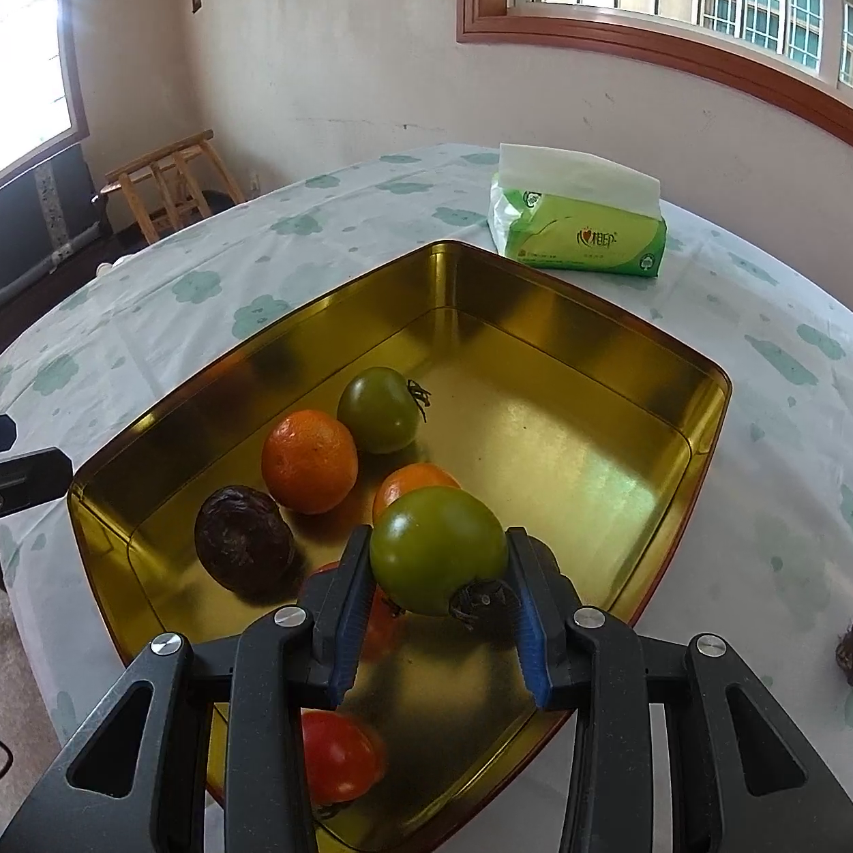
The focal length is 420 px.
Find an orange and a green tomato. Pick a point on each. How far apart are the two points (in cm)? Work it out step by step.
Orange: at (307, 457), depth ~ 14.9 cm
Green tomato: at (436, 540), depth ~ 9.8 cm
Offset across the image ~ 5.0 cm
Depth offset = 14.9 - 9.8 = 5.1 cm
Distance = sqrt(offset across the image**2 + depth offset**2) = sqrt(5.0**2 + 5.1**2) = 7.1 cm
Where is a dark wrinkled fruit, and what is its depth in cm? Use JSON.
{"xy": [243, 540], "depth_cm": 13.4}
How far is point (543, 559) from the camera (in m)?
0.10
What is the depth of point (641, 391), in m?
0.20
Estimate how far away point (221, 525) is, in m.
0.14
